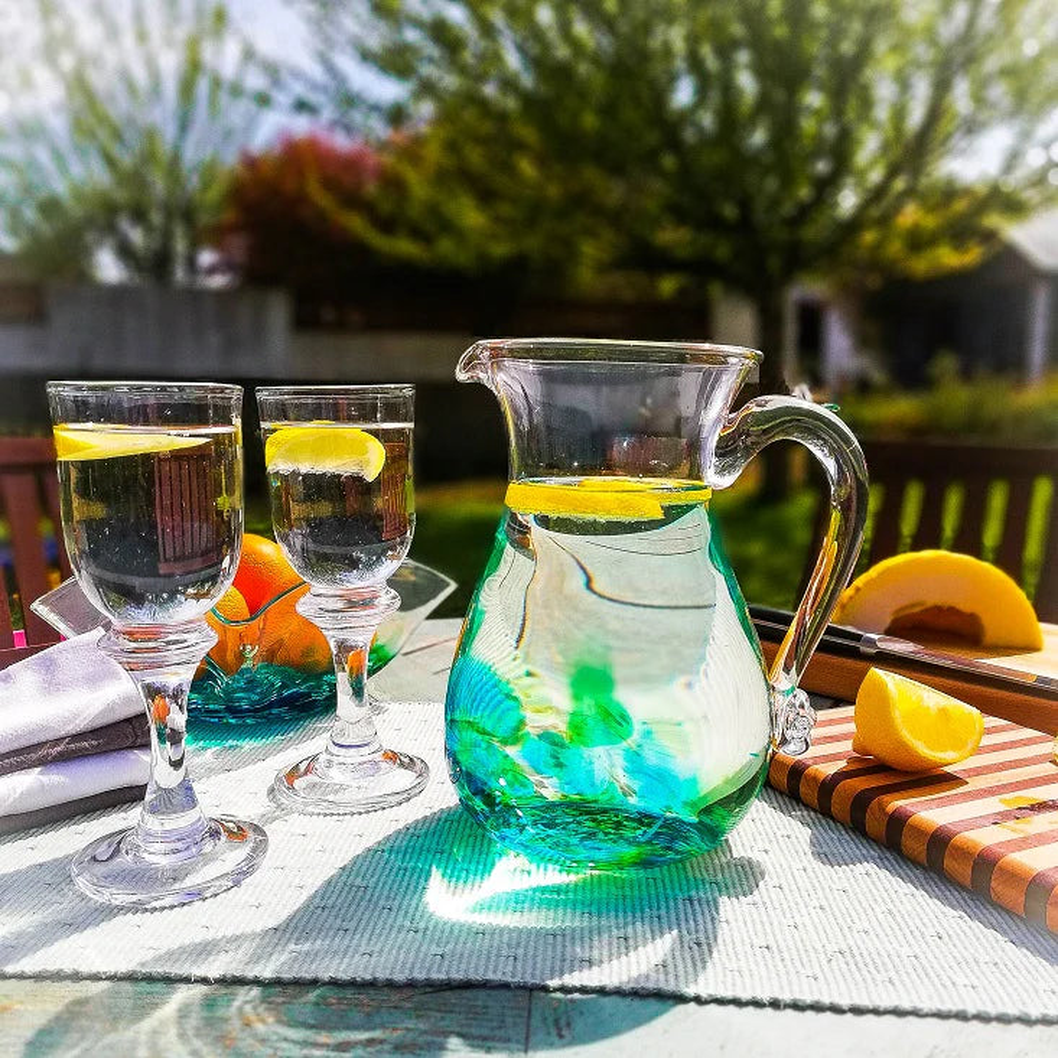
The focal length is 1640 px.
- How far does the wine glass at pixel (156, 604) lie from the point of view of this shot? In centimetres, please.
- It's about 60.7 cm away.
- Say the depth of the lemon wedge at pixel (604, 497). In centimetres, please.
- It's roughly 59.5 cm from the lens.
- What's the distance to the glass pitcher from the camera position? In centimetres, please.
- The depth is 58.9 cm.
- I need to know if the glass foot at pixel (172, 871) is closer than 30 cm to the camera. Answer yes or no.
- no
- How far is the spot at pixel (188, 824) from where the picture was taken? In centimetres, please.
- It's about 62.9 cm away.
